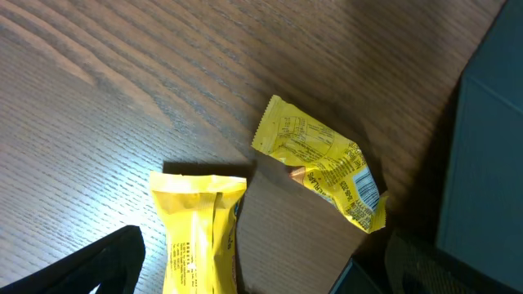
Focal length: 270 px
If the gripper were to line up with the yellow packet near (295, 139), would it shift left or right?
Hmm, right.
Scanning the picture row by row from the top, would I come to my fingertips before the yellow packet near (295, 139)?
No.
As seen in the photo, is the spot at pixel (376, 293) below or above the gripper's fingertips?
The spot at pixel (376, 293) appears below the gripper's fingertips in the photo.
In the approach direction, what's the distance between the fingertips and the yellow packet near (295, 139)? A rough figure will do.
That'd be 7 centimeters.
